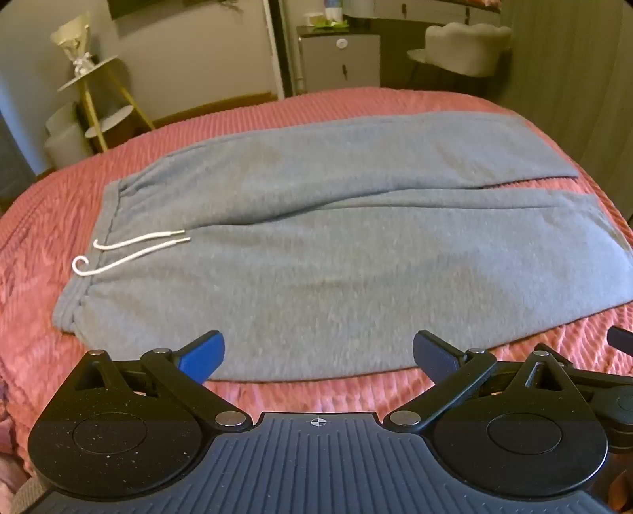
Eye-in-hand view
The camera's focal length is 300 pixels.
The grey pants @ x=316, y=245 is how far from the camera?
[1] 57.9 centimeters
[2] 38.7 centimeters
2
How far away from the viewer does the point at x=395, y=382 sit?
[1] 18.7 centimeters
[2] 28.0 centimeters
2
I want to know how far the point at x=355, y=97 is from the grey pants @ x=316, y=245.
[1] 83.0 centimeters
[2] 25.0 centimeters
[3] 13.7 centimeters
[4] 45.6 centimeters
4
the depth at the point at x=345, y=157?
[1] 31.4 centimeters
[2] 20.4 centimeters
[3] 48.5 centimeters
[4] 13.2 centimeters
3
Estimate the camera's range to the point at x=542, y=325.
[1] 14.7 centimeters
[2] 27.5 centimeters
2
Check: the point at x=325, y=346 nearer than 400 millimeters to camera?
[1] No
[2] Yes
2
